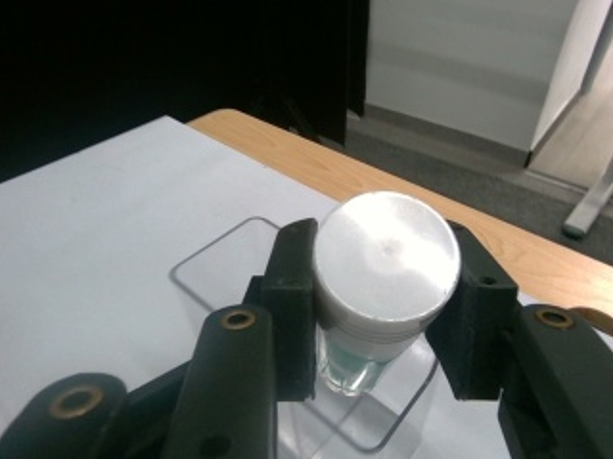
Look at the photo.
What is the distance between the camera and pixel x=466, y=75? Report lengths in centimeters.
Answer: 141 centimetres
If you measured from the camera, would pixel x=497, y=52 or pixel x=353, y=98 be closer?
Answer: pixel x=497, y=52
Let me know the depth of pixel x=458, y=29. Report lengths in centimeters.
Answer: 134 centimetres
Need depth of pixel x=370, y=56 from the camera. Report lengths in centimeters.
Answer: 163 centimetres
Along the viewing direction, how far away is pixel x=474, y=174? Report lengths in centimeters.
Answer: 147 centimetres
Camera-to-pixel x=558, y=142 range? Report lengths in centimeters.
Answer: 157 centimetres
